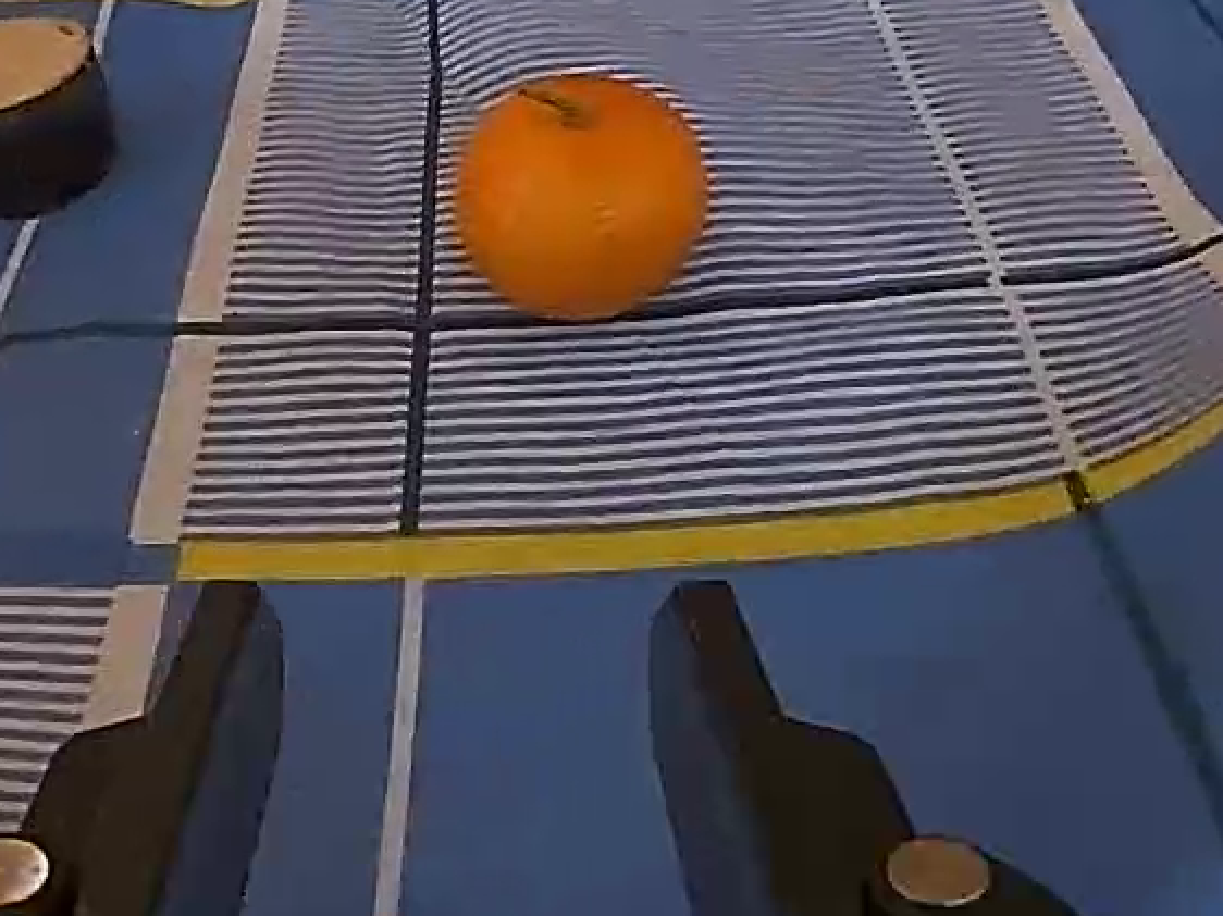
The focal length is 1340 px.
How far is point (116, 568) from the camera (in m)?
0.184
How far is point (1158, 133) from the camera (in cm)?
23.4
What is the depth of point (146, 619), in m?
0.177
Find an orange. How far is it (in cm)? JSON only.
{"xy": [582, 188], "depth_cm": 19.7}
